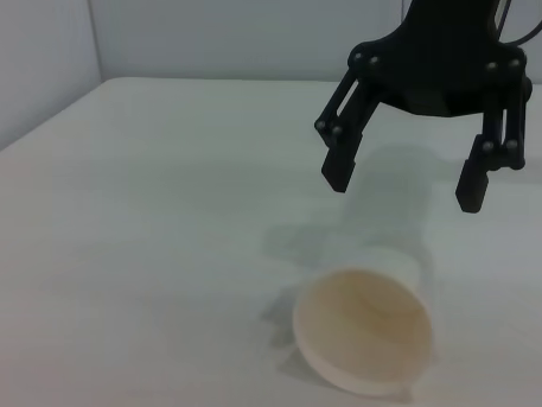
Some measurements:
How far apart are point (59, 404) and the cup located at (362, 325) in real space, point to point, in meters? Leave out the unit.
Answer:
0.169
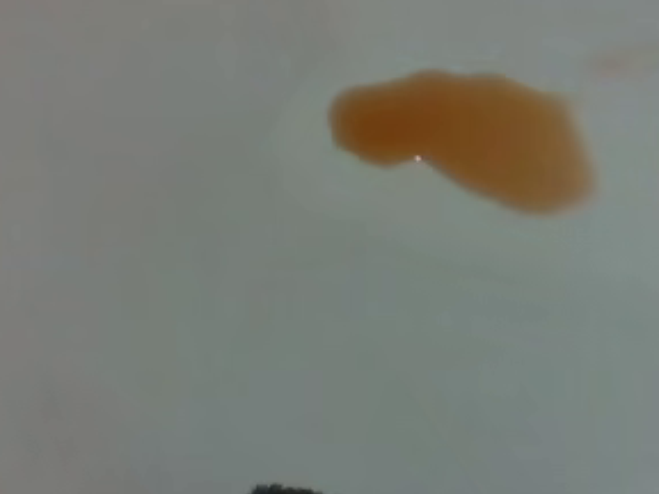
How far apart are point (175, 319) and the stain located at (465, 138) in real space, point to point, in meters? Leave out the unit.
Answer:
0.075
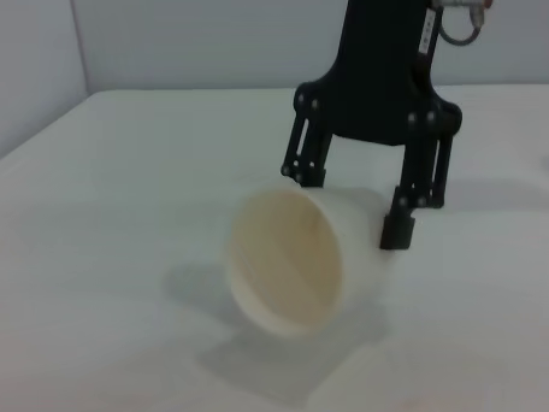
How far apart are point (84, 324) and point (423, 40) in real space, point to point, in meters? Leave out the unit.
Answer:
0.253
